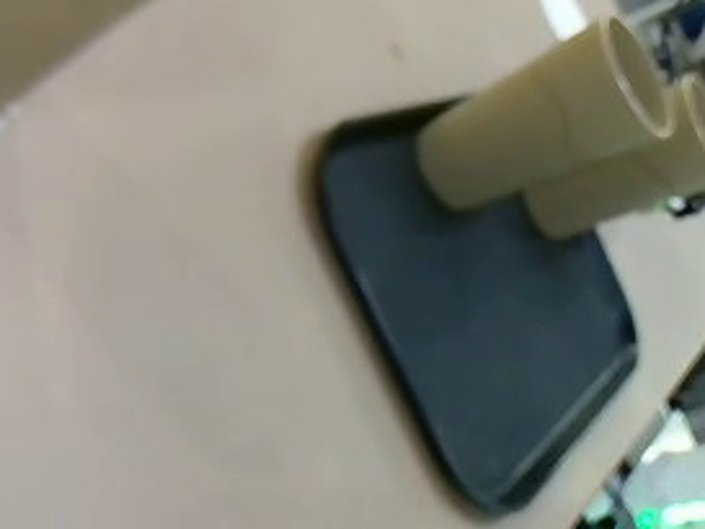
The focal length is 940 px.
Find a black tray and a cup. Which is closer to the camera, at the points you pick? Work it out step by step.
Black tray: pixel (502, 323), depth ~ 65.9 cm
Cup: pixel (582, 104), depth ~ 55.5 cm
Compare the depths: 55.5 < 65.9
Closer to the camera: cup
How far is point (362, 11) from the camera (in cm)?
64.1
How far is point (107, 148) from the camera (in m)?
0.415
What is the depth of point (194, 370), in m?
0.421
